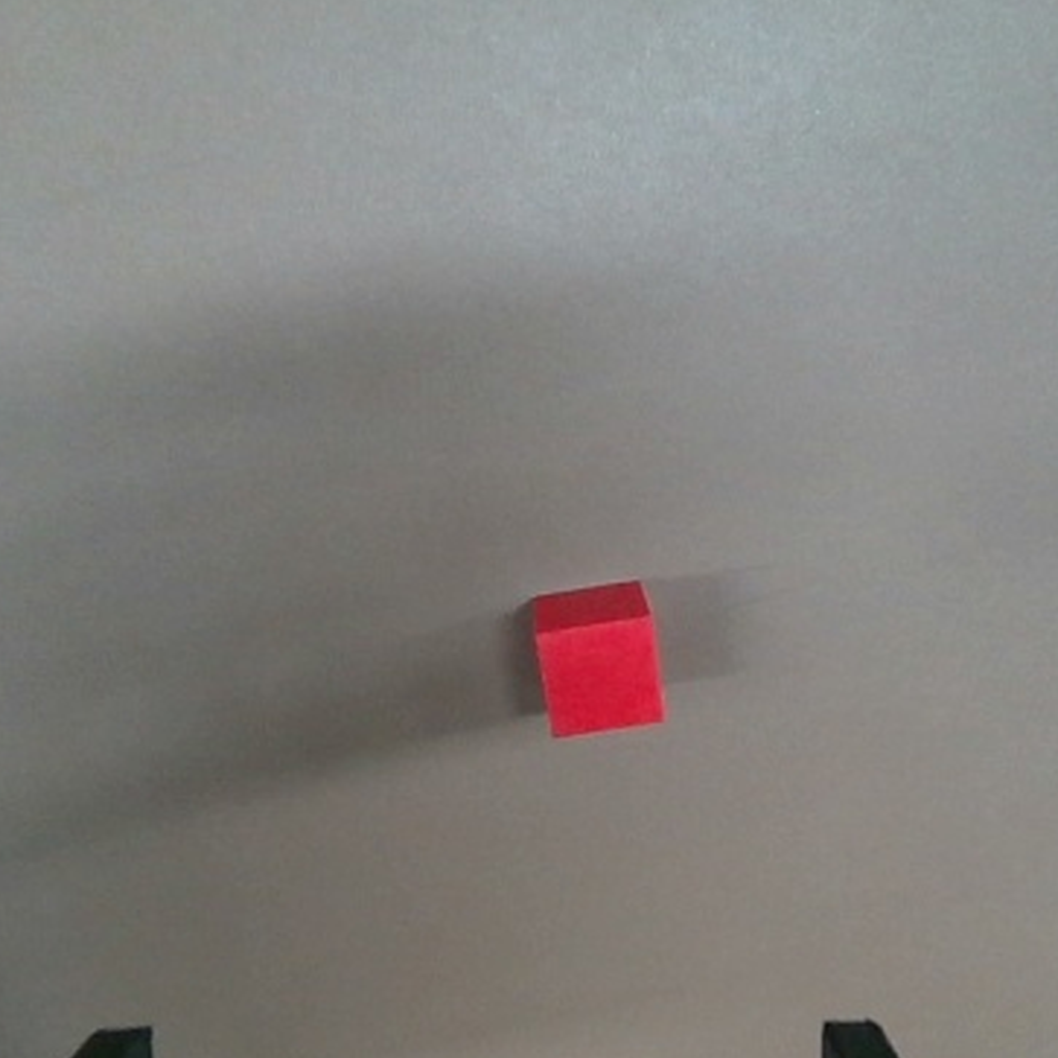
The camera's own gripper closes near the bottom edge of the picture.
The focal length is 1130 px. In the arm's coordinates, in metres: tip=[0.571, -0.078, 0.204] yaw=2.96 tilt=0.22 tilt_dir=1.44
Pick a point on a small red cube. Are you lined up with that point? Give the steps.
Small red cube: pixel (596, 636)
Where the gripper would land: (516, 601)
Offset right in the picture ≈ 0.025 m
Offset up in the picture ≈ -0.001 m
Picture right, in the arm's axes = (cos(yaw), sin(yaw)) = (cos(2.96), sin(2.96)) = (-0.984, 0.181)
Picture up, in the arm's axes = (-sin(yaw), cos(yaw)) = (-0.181, -0.984)
Move = offset right · picture right + offset up · picture up = 0.025 · (-0.984, 0.181) + (-0.001) · (-0.181, -0.984) = (-0.024, 0.006) m
New position = tip + move = (0.571, -0.078) + (-0.024, 0.006) = (0.547, -0.072) m
Distance to move = √((-0.024)² + 0.006²) = 0.025 m
Lined up (within 0.02 m)? 0.025 ≥ 0.02, so no
